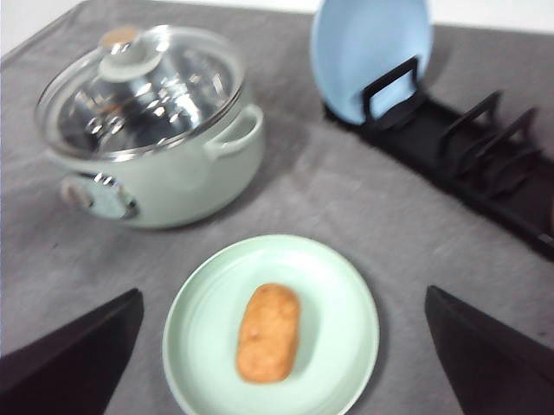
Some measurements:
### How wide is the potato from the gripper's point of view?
50 millimeters

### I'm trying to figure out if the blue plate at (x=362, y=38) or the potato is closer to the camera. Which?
the potato

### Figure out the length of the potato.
85 millimeters

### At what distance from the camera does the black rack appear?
479 millimeters

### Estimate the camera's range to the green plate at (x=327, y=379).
349 millimeters

